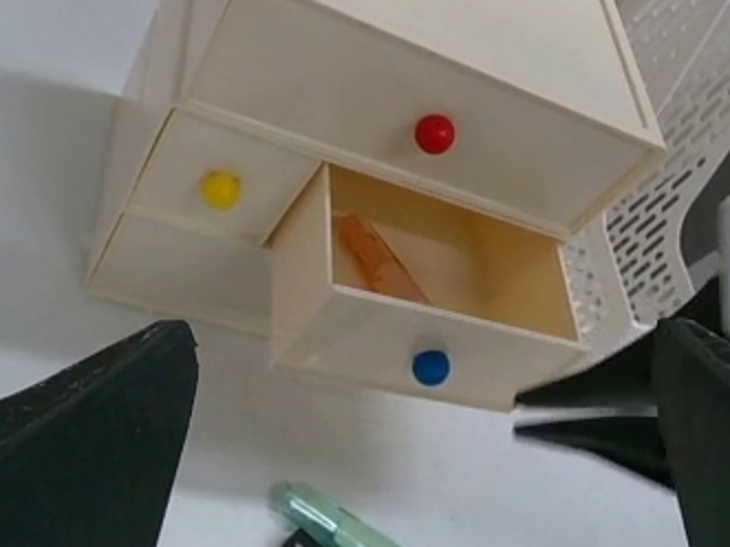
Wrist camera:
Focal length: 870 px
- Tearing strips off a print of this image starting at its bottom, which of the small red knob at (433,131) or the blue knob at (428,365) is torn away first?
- The blue knob.
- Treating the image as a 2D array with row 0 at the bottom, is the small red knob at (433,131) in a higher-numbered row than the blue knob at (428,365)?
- Yes.
